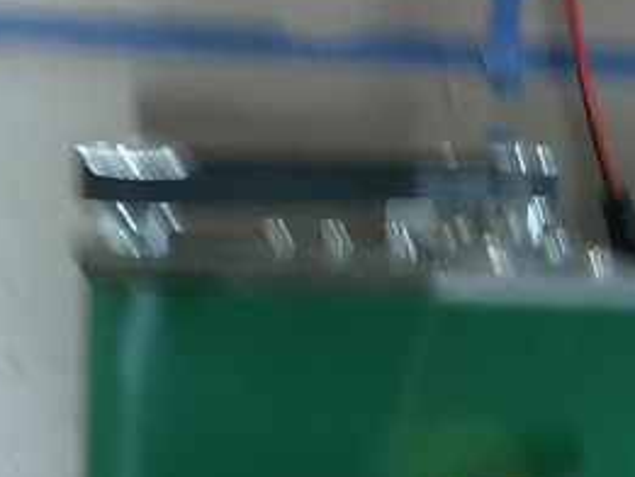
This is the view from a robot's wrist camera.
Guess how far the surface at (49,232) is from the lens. 318 mm.
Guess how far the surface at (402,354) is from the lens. 266 mm.
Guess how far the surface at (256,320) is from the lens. 258 mm.
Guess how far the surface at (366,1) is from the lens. 319 mm.
